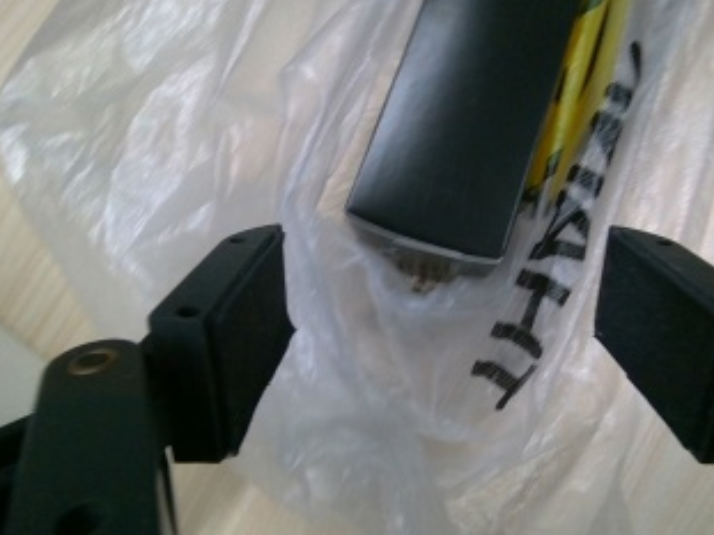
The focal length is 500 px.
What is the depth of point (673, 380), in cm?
8.1
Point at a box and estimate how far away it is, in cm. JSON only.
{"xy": [474, 111], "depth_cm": 15.5}
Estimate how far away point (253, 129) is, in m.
0.213
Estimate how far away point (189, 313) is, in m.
0.073
